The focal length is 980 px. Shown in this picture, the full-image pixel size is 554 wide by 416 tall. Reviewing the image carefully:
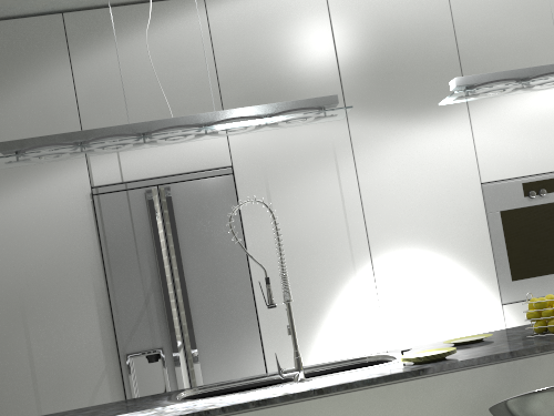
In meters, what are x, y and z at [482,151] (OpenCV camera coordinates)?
(1.17, -0.32, 5.54)

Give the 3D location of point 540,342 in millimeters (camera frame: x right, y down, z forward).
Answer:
(998, 509, 3650)

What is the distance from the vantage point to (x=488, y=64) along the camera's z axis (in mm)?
5585

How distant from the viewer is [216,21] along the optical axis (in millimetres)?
5486

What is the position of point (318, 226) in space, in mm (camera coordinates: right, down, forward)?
(231, 104, 5435)

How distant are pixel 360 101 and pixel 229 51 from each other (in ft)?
2.53

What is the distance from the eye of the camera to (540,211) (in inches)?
218

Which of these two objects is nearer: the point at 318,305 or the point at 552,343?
the point at 552,343

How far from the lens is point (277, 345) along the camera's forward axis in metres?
5.37

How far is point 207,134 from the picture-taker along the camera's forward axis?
4.22m

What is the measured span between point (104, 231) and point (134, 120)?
62 centimetres

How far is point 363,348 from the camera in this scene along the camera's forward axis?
5396 mm

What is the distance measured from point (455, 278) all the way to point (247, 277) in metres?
1.17

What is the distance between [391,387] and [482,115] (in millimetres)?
2493

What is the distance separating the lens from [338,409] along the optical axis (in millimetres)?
3471

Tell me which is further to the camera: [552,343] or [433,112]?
[433,112]

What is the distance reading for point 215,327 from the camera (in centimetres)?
531

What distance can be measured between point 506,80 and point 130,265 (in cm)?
225

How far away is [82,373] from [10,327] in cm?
44

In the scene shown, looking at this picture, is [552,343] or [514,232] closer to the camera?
[552,343]

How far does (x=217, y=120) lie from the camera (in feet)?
13.7
